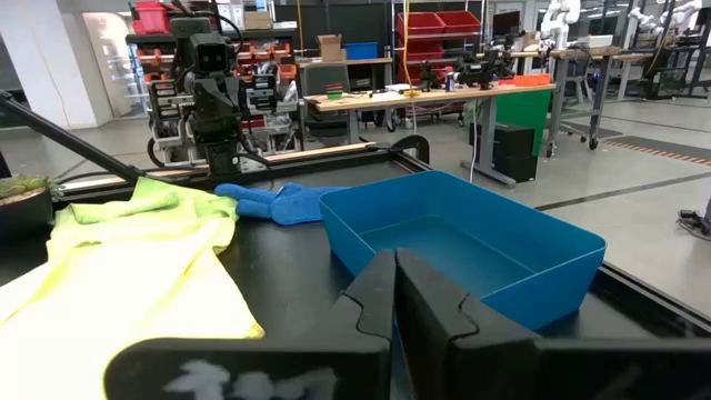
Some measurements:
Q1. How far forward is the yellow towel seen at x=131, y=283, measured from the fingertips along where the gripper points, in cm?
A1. Looks like 24cm.

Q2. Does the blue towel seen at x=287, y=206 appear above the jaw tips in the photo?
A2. Yes.

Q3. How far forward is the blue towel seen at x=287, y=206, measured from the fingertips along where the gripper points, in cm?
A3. Looks like 40cm.

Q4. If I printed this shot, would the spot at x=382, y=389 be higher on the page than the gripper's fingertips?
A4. No.

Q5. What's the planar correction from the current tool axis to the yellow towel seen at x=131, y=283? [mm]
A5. Shift 256mm left and 164mm down.

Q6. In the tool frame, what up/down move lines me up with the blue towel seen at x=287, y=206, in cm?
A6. Go 14cm down.

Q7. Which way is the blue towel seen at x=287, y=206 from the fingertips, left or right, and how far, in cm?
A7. It's 11cm left.

